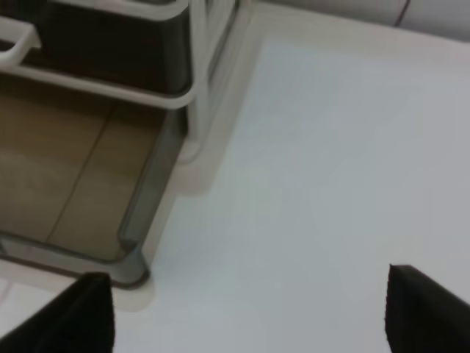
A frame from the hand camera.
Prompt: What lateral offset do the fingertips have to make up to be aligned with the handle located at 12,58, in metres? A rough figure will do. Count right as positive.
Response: -0.17

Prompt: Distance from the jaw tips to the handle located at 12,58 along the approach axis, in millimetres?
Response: 237

